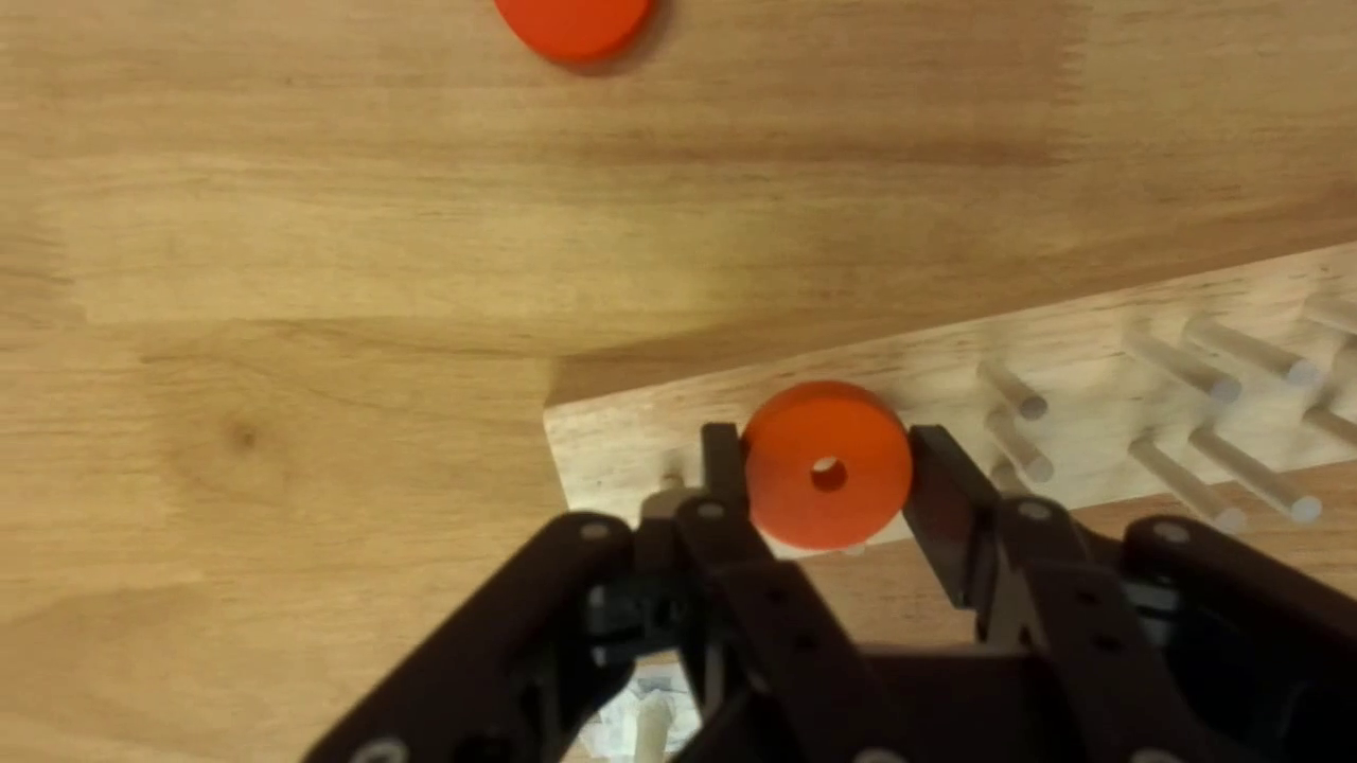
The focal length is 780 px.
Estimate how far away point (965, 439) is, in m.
0.169
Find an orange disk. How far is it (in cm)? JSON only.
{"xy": [827, 441], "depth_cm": 15.4}
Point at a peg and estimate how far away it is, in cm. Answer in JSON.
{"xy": [1269, 485], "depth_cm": 16.4}
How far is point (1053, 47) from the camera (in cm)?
17.0
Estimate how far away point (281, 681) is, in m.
0.229
